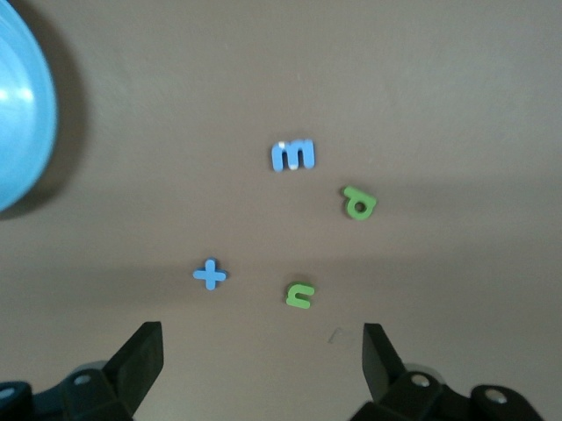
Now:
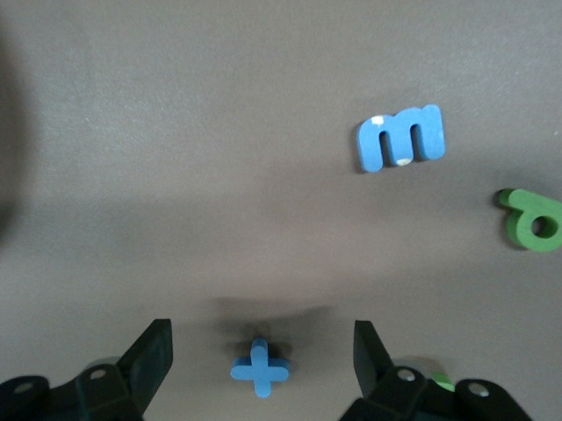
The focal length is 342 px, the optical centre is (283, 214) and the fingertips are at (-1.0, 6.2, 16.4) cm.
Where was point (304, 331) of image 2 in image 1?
[236, 254]
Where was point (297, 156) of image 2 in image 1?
[240, 159]
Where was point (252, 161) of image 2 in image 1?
[216, 159]
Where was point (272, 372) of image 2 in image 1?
[217, 275]
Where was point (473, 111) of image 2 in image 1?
[330, 145]
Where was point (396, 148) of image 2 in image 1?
[290, 161]
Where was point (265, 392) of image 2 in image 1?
[212, 286]
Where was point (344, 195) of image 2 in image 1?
[263, 182]
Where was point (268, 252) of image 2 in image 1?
[220, 209]
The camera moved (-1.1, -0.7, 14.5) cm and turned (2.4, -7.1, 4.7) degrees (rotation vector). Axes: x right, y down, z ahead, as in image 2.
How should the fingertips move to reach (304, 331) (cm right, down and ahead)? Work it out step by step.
Same point in image 1: (236, 254)
Lens distortion: small
Without the rotation = (236, 254) rotated by (-2.4, 7.1, -4.7) degrees = (282, 270)
Parallax in y = 270 - 331 = -61 px
Pixels from centre = 270 - 214 = 56 px
Depth = (focal length * move down - pixels from centre * move ahead) / parallax = (342 * (-0.7) - 56 * 14.5) / (-61) = (-239.4 - 812) / (-61) = -1051.4 / (-61) = 17.2 cm
Right of the camera = (x - centre x) * depth / focal length = (304 - 283) * 17.2 / 342 = 1.1 cm
Down from the camera = (y - centre y) * depth / focal length = (331 - 214) * 17.2 / 342 = 5.9 cm
From the fingertips = (right, down, depth) - fingertips = (1.1, 5.9, 17.2) - (-1.0, 6.2, 16.4) = (2.1, -0.3, 0.8) cm
Would closing now pinch that exact spot? maybe
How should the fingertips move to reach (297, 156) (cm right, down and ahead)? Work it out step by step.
Same point in image 1: (240, 159)
Lens distortion: small
Without the rotation = (240, 159) rotated by (-2.4, 7.1, -4.7) degrees = (279, 176)
Parallax in y = 176 - 156 = 20 px
Pixels from centre = 176 - 214 = -38 px
Depth = (focal length * move down - pixels from centre * move ahead) / parallax = (342 * (-0.7) - (-38) * 14.5) / 20 = (-239.4 - (-551)) / 20 = 311.6 / 20 = 15.6 cm
Right of the camera = (x - centre x) * depth / focal length = (297 - 283) * 15.6 / 342 = 0.6 cm
Down from the camera = (y - centre y) * depth / focal length = (156 - 214) * 15.6 / 342 = -2.6 cm
From the fingertips = (right, down, depth) - fingertips = (0.6, -2.6, 15.6) - (-1.0, 6.2, 16.4) = (1.6, -8.8, -0.8) cm
Would closing now pinch that exact spot? no
